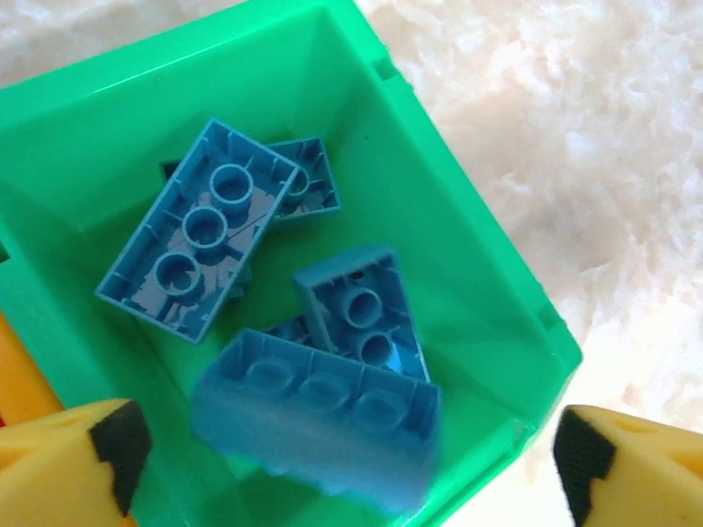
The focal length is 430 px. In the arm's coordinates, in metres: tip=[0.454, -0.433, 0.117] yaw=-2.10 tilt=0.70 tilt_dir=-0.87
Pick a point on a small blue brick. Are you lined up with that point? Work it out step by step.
Small blue brick: pixel (313, 181)
Where the gripper would land, going straight down: (323, 410)
Error right in the picture ≈ 0.005 m (measured in the arm's xy plane; from this camera angle, the point appears left of the landing spot)
Error up in the picture ≈ 0.084 m
Picture right, in the arm's axes = (cos(yaw), sin(yaw)) = (cos(-2.10), sin(-2.10)) = (-0.505, -0.863)
Picture up, in the arm's axes = (-sin(yaw), cos(yaw)) = (0.863, -0.505)
Move = error right × picture right + error up × picture up = 0.005 × (-0.505, -0.863) + 0.084 × (0.863, -0.505) = (0.070, -0.047) m
Goal = tip + move = (0.454, -0.433) + (0.070, -0.047) = (0.524, -0.480) m
Length of the move = √(0.070² + (-0.047)²) = 0.084 m
Lined up (within 0.02 m)? 0.084 ≥ 0.02, so no
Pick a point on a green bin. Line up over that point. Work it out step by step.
Green bin: pixel (439, 220)
Where the gripper would land, going straight down: (323, 410)
Error right in the picture ≈ 0.036 m
Error up in the picture ≈ 0.057 m
Picture right, in the arm's axes = (cos(yaw), sin(yaw)) = (cos(-2.10), sin(-2.10)) = (-0.505, -0.863)
Picture up, in the arm's axes = (-sin(yaw), cos(yaw)) = (0.863, -0.505)
Move = error right × picture right + error up × picture up = 0.036 × (-0.505, -0.863) + 0.057 × (0.863, -0.505) = (0.031, -0.060) m
Goal = tip + move = (0.454, -0.433) + (0.031, -0.060) = (0.485, -0.493) m
Length of the move = √(0.031² + (-0.060)²) = 0.068 m
Lined up before the move (within 0.02 m)? 0.068 ≥ 0.02, so no
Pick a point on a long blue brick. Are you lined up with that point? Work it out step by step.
Long blue brick: pixel (198, 231)
Where the gripper would land, going straight down: (323, 410)
Error right in the picture ≈ -0.037 m
Error up in the picture ≈ 0.053 m
Picture right, in the arm's axes = (cos(yaw), sin(yaw)) = (cos(-2.10), sin(-2.10)) = (-0.505, -0.863)
Picture up, in the arm's axes = (-sin(yaw), cos(yaw)) = (0.863, -0.505)
Move = error right × picture right + error up × picture up = -0.037 × (-0.505, -0.863) + 0.053 × (0.863, -0.505) = (0.064, 0.005) m
Goal = tip + move = (0.454, -0.433) + (0.064, 0.005) = (0.518, -0.428) m
Length of the move = √(0.064² + 0.005²) = 0.064 m
Lined up (within 0.02 m)? 0.064 ≥ 0.02, so no
